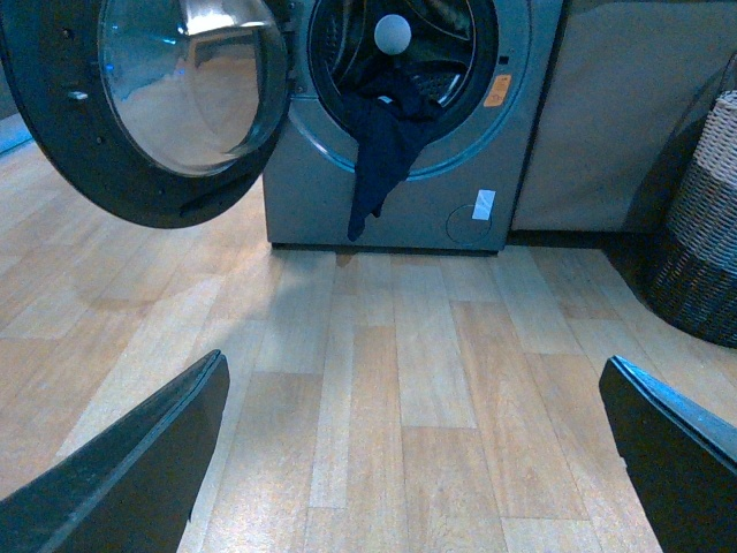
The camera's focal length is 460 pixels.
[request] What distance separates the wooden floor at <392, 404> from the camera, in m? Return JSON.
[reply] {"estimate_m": 0.798}
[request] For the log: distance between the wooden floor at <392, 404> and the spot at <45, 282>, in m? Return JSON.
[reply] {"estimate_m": 0.819}
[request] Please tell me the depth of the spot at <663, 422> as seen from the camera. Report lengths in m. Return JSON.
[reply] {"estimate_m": 0.082}
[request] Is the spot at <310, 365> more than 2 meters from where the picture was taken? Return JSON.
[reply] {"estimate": false}
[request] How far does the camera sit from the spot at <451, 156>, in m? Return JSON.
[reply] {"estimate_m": 1.036}
